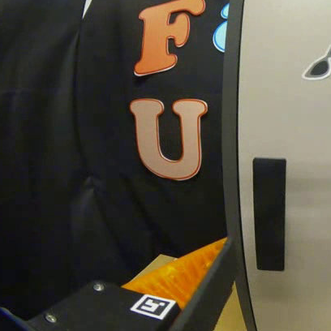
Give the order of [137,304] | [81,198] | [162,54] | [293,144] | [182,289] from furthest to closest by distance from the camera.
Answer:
[81,198], [162,54], [293,144], [182,289], [137,304]

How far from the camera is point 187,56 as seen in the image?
74.8cm

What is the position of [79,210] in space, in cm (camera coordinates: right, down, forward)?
(-35.0, 19.7, 98.3)

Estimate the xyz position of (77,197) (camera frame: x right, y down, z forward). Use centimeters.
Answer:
(-35.3, 14.3, 98.0)

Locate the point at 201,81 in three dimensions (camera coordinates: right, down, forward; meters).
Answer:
(0.094, -0.276, 0.737)

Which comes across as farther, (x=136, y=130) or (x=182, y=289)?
(x=136, y=130)

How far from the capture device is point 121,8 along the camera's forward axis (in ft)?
2.786

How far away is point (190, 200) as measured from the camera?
859 mm

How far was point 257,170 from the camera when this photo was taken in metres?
0.267

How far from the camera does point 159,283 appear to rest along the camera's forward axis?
11.4 centimetres

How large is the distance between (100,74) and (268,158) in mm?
834

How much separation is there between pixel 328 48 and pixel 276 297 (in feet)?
1.234

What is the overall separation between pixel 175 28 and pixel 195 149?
0.443m

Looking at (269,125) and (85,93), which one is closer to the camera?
(269,125)

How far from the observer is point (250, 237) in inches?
11.77

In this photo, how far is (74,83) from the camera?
3.048 feet

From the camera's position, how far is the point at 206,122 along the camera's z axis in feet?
2.477

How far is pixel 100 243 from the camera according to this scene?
101.5cm

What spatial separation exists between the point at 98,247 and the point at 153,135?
55.8 centimetres

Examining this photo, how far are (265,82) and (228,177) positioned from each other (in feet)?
0.406

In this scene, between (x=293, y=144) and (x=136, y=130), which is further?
(x=136, y=130)

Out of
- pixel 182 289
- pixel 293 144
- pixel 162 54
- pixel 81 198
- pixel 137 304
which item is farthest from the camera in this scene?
pixel 81 198

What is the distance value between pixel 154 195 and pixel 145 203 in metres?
0.061
